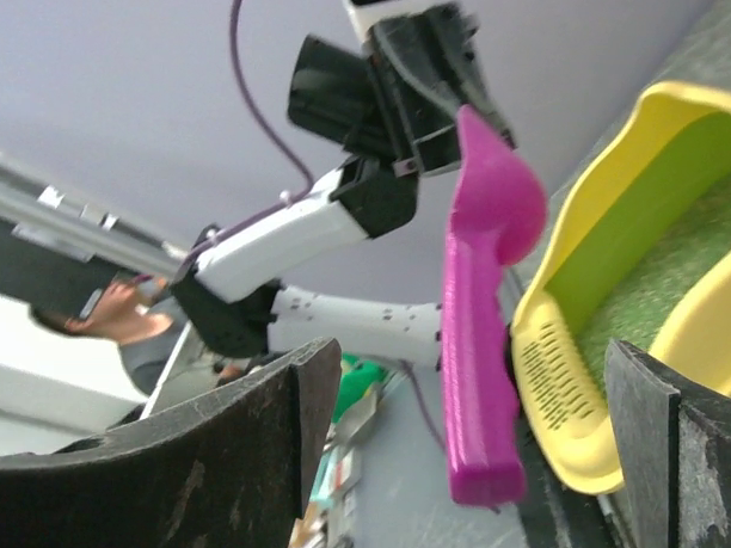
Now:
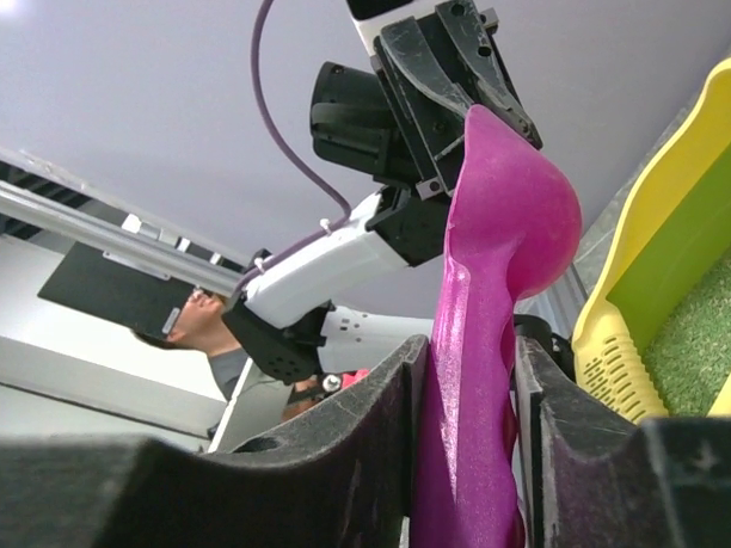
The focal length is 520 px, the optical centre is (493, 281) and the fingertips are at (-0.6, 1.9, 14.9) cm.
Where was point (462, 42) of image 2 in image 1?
[450, 44]
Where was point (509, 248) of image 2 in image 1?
[497, 233]
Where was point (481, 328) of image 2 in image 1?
[478, 299]
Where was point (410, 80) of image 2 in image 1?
[400, 72]
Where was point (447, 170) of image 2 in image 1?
[425, 152]
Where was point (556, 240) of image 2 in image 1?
[528, 230]
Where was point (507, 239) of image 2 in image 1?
[496, 225]
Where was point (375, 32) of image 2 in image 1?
[371, 23]
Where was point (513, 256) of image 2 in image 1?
[499, 239]
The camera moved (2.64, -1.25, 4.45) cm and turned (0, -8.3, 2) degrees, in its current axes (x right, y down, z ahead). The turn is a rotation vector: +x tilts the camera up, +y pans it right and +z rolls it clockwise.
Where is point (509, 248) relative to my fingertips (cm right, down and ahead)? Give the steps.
Match in image 1: (497, 233)
Lens distortion: small
Corrected for the turn = (497, 233) rotated by (0, 8.3, -2) degrees = (571, 231)
Shift in x = 571 - 509 = 62 px
Pixels from centre = 571 - 493 = 78 px
Depth = (focal length * move right - pixels from centre * move ahead) / shift = (520 * 2.64 - 78 * 4.45) / 62 = (1372.8 - 347.1) / 62 = 1025.7 / 62 = 16.5 cm
Right of the camera = (x - centre x) * depth / focal length = (509 - 493) * 16.5 / 520 = 0.5 cm
Down from the camera = (y - centre y) * depth / focal length = (248 - 281) * 16.5 / 520 = -1.0 cm
Offset = (right, down, depth) - fingertips = (0.5, -1.0, 16.5) - (-0.6, 1.9, 14.9) = (1.1, -2.9, 1.6) cm
Between the fingers? no
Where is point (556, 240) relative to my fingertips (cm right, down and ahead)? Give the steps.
Match in image 1: (528, 230)
Lens distortion: small
Corrected for the turn = (528, 230) rotated by (0, 8.3, -2) degrees = (603, 226)
Shift in x = 603 - 556 = 47 px
Pixels from centre = 603 - 493 = 110 px
Depth = (focal length * move right - pixels from centre * move ahead) / shift = (520 * 2.64 - 110 * 4.45) / 47 = (1372.8 - 489.5) / 47 = 883.3 / 47 = 18.8 cm
Right of the camera = (x - centre x) * depth / focal length = (556 - 493) * 18.8 / 520 = 2.3 cm
Down from the camera = (y - centre y) * depth / focal length = (240 - 281) * 18.8 / 520 = -1.5 cm
Offset = (right, down, depth) - fingertips = (2.3, -1.5, 18.8) - (-0.6, 1.9, 14.9) = (2.9, -3.4, 3.9) cm
Between the fingers? no
